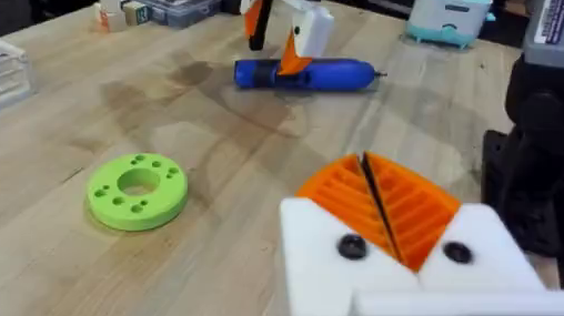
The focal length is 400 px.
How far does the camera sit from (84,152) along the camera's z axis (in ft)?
1.365

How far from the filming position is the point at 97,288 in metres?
0.301

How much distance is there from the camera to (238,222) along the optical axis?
1.220 ft

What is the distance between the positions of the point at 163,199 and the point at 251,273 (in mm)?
102

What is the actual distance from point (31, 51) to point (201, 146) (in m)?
0.329

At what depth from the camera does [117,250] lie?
0.330m

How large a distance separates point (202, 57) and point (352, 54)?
25.9 centimetres

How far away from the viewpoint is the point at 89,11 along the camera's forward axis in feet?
2.309

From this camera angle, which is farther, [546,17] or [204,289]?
[546,17]

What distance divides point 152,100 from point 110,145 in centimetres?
10.3

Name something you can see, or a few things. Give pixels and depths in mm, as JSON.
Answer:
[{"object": "screwdriver", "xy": [308, 72], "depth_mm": 555}]

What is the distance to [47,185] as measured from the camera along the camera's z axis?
1.224ft

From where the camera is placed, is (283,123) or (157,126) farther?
(283,123)

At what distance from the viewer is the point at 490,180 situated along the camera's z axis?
0.457 meters

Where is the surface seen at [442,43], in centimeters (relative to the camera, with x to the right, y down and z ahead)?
(31.4, -22.5, 80.3)

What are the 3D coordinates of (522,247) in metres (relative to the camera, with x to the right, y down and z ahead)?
(0.225, 0.084, 0.392)

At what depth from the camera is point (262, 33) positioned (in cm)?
56.4

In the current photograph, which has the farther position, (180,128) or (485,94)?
(485,94)
